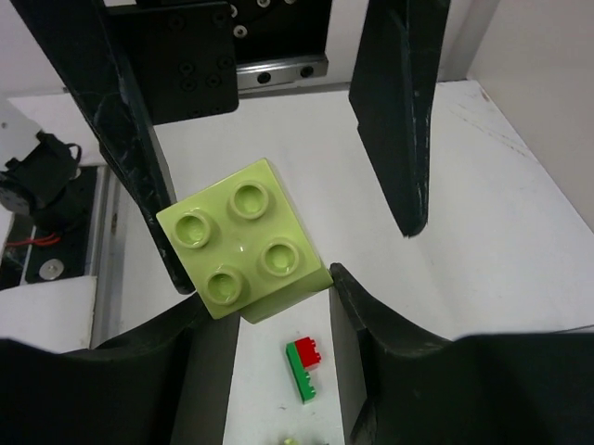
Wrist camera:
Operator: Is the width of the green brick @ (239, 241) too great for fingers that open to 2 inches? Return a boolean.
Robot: false
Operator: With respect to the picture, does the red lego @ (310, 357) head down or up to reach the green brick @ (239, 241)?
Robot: up
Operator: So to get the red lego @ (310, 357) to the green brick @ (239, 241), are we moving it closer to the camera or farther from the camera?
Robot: closer
